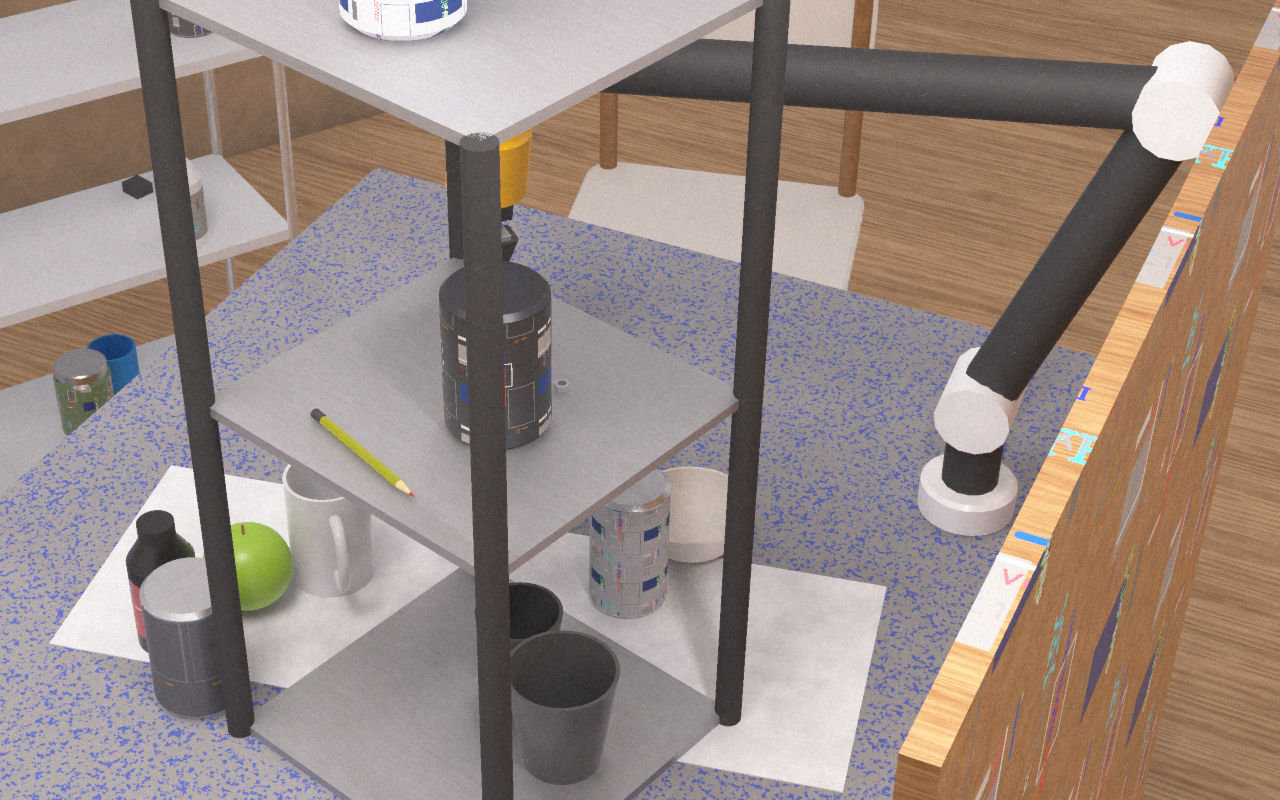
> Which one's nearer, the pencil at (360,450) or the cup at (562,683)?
The pencil.
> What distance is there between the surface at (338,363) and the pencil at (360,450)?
11 centimeters.
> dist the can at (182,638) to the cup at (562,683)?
29 centimeters.
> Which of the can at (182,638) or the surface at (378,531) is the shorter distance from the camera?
The can at (182,638).
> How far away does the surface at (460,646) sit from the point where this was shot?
171 centimeters.
